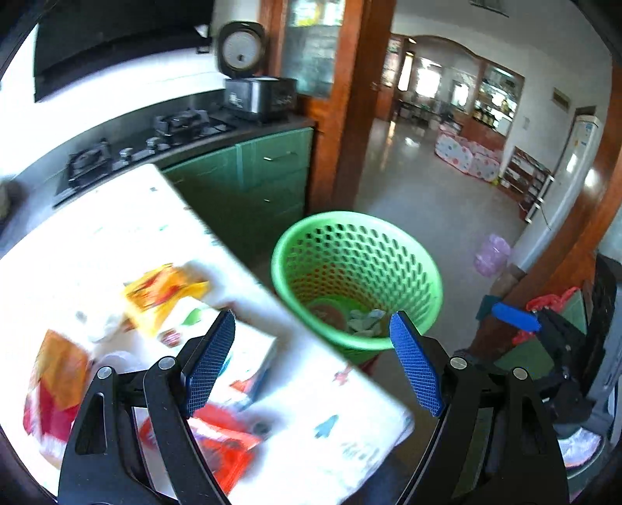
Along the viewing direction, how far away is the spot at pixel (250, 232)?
110.7 cm
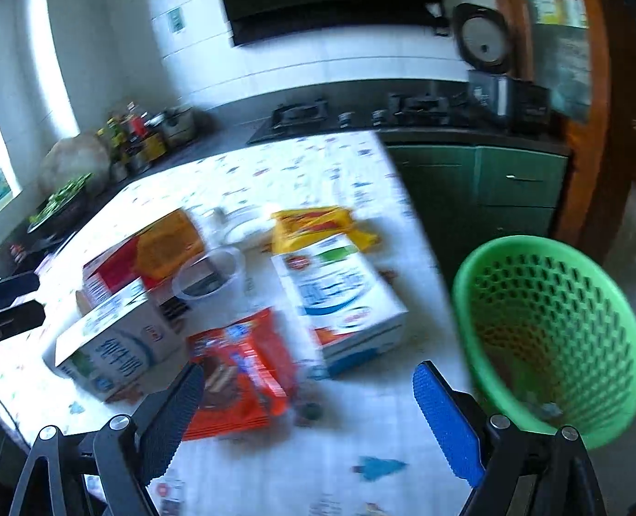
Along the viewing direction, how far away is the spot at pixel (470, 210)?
84.6 cm
